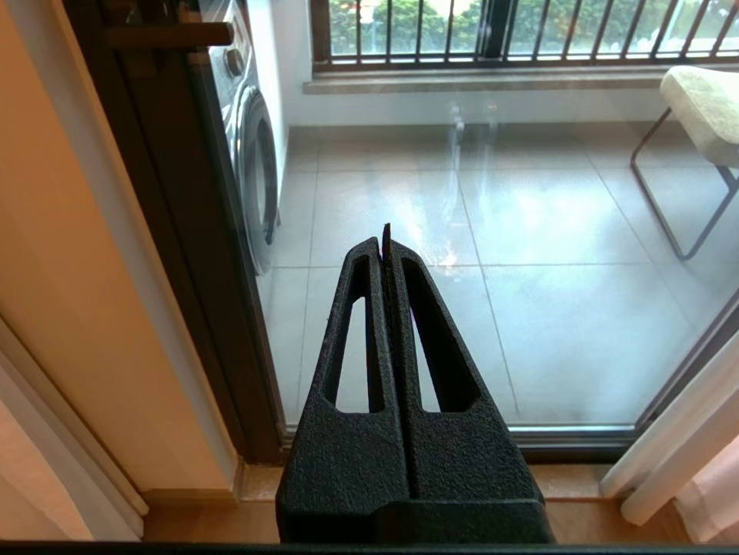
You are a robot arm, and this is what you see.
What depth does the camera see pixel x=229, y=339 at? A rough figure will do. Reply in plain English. Seen from the camera, pixel x=229, y=339 lies at a depth of 84 cm.
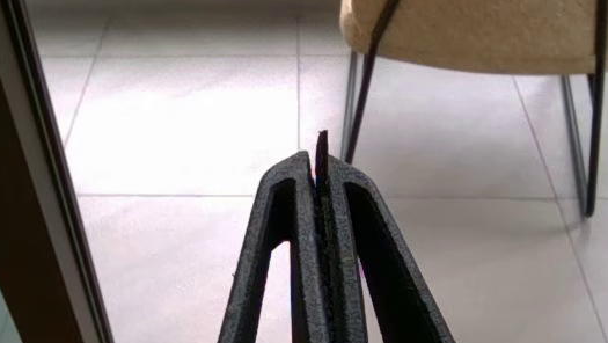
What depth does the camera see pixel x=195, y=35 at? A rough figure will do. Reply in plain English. Seen from the camera, pixel x=195, y=35 lies at a depth of 224 cm.
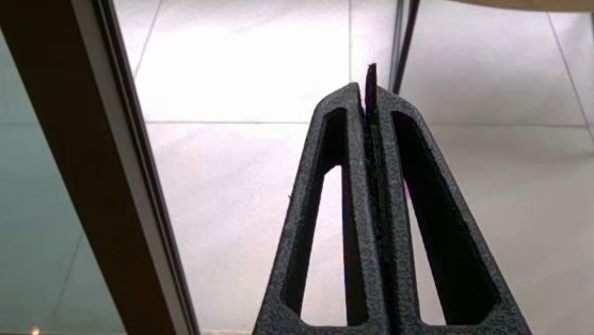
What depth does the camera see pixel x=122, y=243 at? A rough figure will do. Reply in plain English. Seen from the camera, pixel x=122, y=243 lies at a depth of 94 cm.
